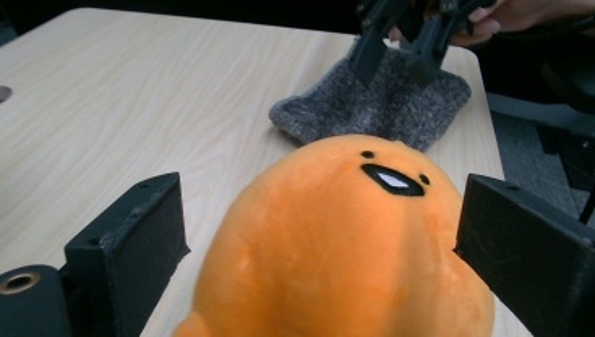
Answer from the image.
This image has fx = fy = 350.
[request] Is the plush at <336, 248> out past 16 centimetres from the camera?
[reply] no
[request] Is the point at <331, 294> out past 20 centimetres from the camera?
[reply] no
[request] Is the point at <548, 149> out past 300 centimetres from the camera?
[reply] no
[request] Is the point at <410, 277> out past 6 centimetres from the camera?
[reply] yes
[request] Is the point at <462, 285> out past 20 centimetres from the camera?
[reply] no
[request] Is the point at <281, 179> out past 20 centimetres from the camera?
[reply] no
